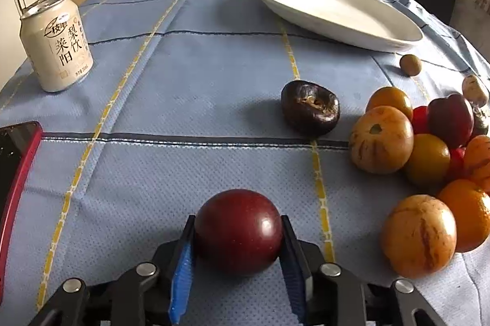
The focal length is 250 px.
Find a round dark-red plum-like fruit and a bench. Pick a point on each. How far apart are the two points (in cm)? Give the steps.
Round dark-red plum-like fruit: pixel (238, 231), depth ≈ 9.4 cm
Bench: pixel (180, 105), depth ≈ 18.6 cm
Difference across the image ≈ 8.3 cm
Depth difference = 18.6 - 9.4 = 9.2 cm
Straight-line distance = √(difference across the image² + depth difference²) = √(8.3² + 9.2²) = 12.4 cm
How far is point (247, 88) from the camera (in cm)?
19.9
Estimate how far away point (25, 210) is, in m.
0.126
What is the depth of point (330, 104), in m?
0.165
